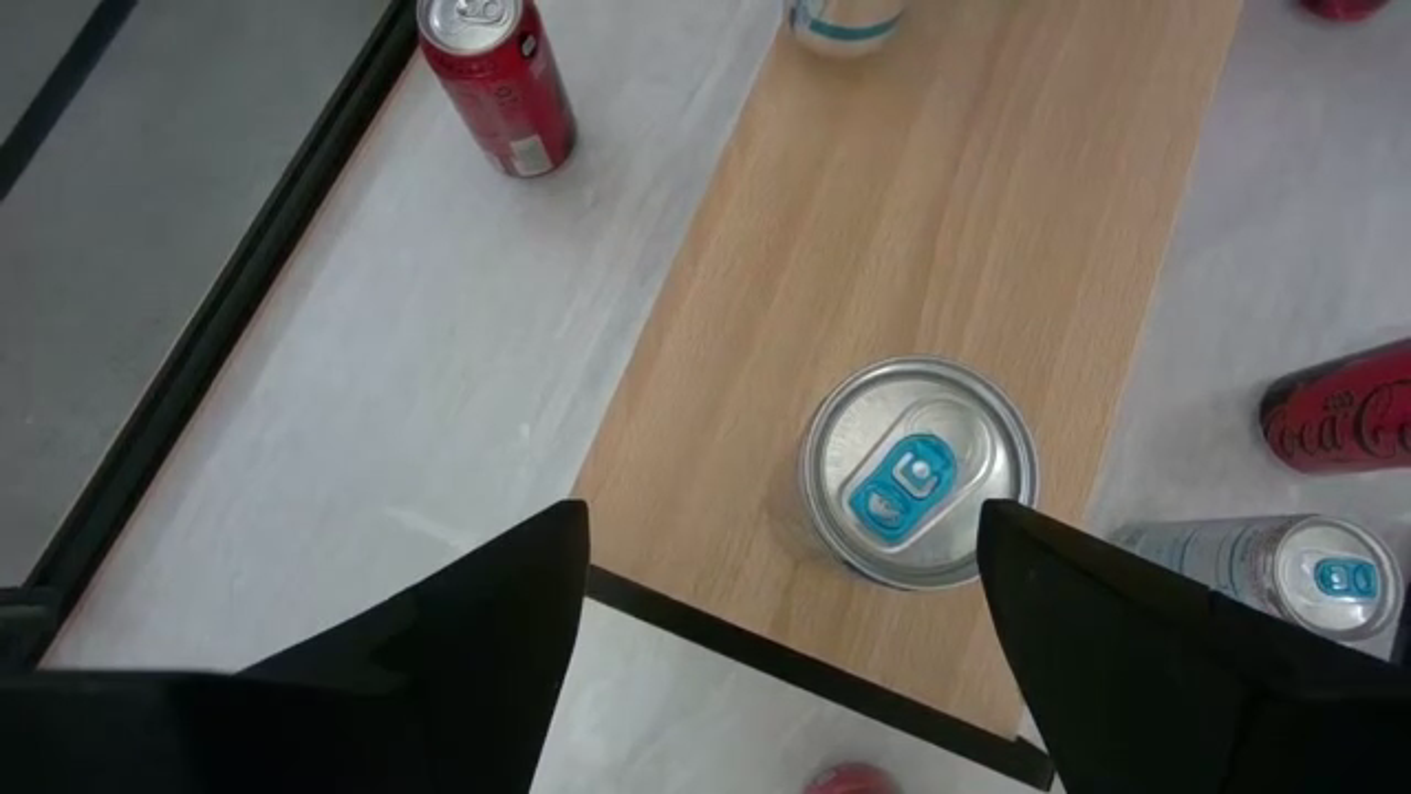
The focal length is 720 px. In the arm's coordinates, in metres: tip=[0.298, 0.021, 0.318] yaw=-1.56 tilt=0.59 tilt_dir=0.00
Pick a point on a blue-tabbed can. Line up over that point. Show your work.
Blue-tabbed can: at (920, 473)
Where the gripper would land: (736, 557)
Gap right in the image: about 0.036 m
Gap up in the image: about 0.015 m
Image right, in the arm's axes = (cos(yaw), sin(yaw)) = (cos(-1.56), sin(-1.56)) = (0.011, -1.000)
Image up, in the arm's axes = (-sin(yaw), cos(yaw)) = (1.000, 0.011)
Move = gap right * image right + gap up * image up = 0.036 * (0.011, -1.000) + 0.015 * (1.000, 0.011) = (0.015, -0.036) m
Target = tip + move = (0.298, 0.021) + (0.015, -0.036) = (0.313, -0.015) m
Distance to move = sqrt(0.015^2 + (-0.036)^2) = 0.039 m
Lined up before the move (within 0.02 m)? 0.039 >= 0.02, so no
